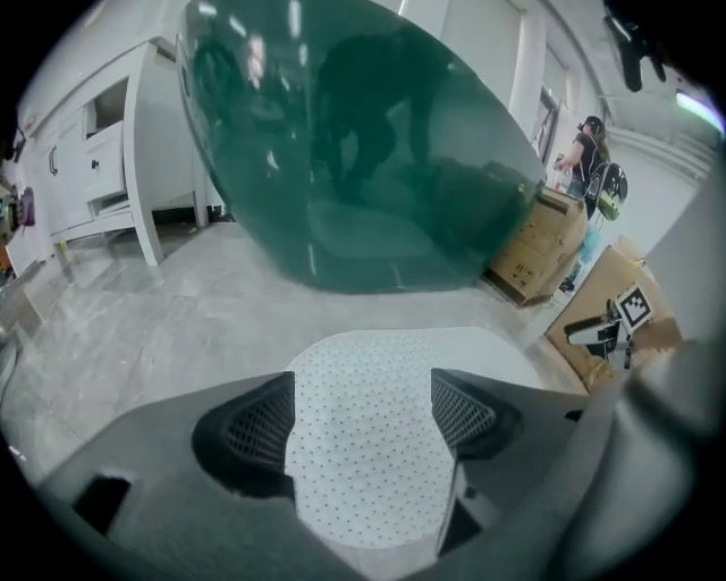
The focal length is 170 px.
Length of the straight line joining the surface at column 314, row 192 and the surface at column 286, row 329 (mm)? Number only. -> 272
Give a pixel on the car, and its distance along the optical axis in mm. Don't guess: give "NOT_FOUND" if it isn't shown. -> NOT_FOUND
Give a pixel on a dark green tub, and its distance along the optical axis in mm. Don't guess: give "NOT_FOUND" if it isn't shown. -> column 364, row 149, 223 millimeters
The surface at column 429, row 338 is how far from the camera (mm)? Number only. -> 397
